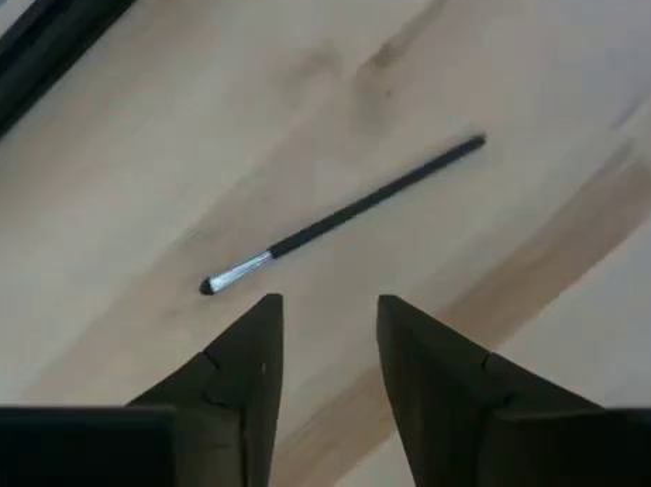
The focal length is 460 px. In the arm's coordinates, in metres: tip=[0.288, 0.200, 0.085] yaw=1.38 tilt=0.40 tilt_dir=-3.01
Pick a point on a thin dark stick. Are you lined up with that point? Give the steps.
Thin dark stick: at (219, 282)
Where the gripper would land: (343, 287)
Offset right in the image ~ -0.055 m
Offset up in the image ~ 0.002 m
Image right, in the arm's axes = (cos(yaw), sin(yaw)) = (cos(1.38), sin(1.38)) = (0.190, 0.982)
Image up, in the arm's axes = (-sin(yaw), cos(yaw)) = (-0.982, 0.190)
Move = offset right * image right + offset up * image up = -0.055 * (0.190, 0.982) + 0.002 * (-0.982, 0.190) = (-0.012, -0.054) m
Target = tip + move = (0.288, 0.200) + (-0.012, -0.054) = (0.276, 0.146) m
Length of the move = sqrt((-0.012)**2 + (-0.054)**2) = 0.055 m
Lined up (within 0.02 m)? 0.055 >= 0.02, so no
